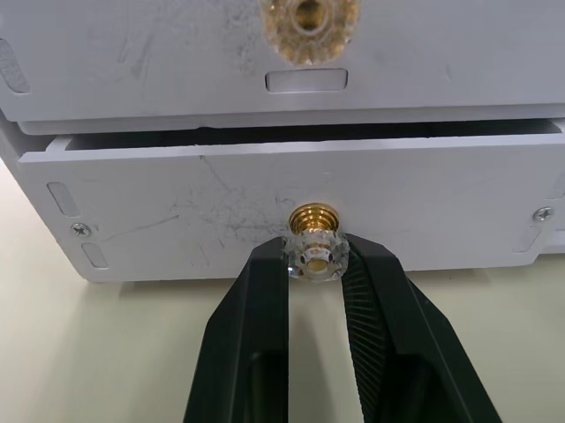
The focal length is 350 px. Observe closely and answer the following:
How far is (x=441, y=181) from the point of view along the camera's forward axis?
0.085 metres

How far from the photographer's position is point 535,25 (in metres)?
0.068

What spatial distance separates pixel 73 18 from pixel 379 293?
0.253 feet

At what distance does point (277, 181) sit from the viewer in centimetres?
8.5

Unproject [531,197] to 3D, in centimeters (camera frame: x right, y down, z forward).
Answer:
(6.5, -0.3, 9.0)

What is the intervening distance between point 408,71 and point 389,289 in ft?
0.146

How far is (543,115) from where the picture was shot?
79 millimetres

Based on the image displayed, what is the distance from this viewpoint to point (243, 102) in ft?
0.244

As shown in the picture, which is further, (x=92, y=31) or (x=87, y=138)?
(x=87, y=138)

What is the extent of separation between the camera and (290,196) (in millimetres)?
88

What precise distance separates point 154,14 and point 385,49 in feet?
0.145

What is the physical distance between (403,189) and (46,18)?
8.3 cm

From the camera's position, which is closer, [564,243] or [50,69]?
[50,69]

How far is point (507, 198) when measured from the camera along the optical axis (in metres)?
0.090

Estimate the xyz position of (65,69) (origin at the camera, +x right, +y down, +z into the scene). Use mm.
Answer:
(-44, -29, 70)

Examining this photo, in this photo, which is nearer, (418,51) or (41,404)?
(418,51)

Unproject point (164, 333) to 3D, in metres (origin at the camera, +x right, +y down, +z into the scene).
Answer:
(-0.037, 0.039, 0.109)

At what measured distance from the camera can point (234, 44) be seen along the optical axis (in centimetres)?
6.7

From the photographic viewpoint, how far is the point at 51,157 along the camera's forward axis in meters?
0.082

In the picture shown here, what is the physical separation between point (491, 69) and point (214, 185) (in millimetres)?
66
